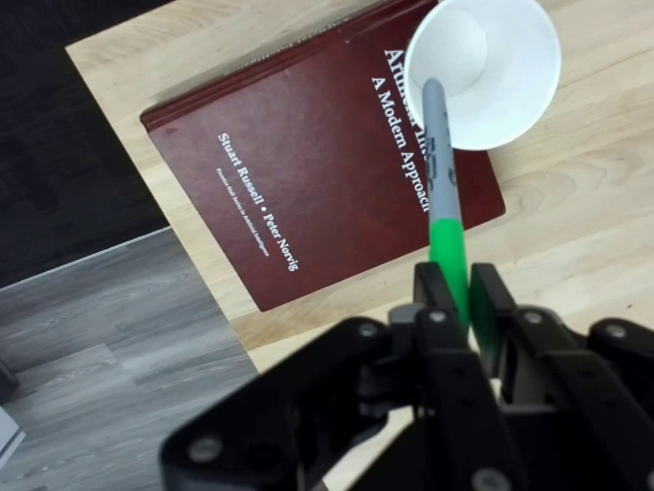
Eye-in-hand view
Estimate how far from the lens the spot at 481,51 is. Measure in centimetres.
It's about 30.9 centimeters away.
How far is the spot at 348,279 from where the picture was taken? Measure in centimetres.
Depth: 49.9 centimeters.
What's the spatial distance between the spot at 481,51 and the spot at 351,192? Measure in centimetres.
They're about 15.7 centimeters apart.
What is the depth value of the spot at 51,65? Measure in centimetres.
It's about 123.9 centimeters away.
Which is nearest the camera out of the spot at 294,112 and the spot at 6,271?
The closer one is the spot at 294,112.
